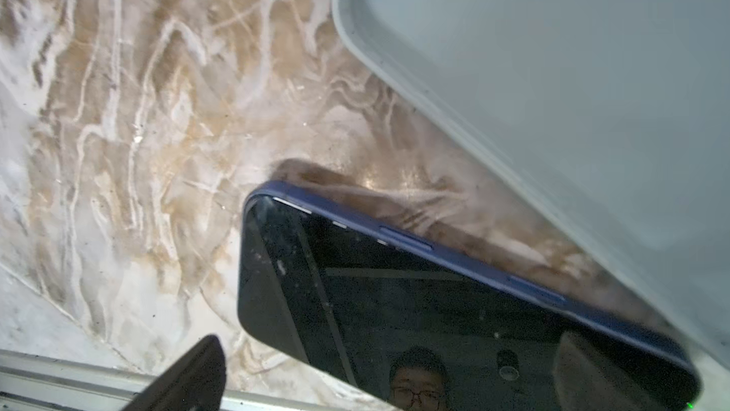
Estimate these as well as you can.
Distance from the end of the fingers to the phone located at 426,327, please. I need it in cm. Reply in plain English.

Measured at the fingertips, my distance to the phone located at 426,327 is 2.3 cm.

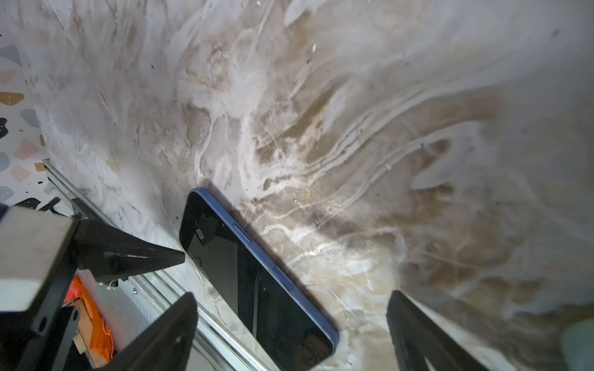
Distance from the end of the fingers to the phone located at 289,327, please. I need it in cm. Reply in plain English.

Measured at the fingertips, my distance to the phone located at 289,327 is 6.4 cm.

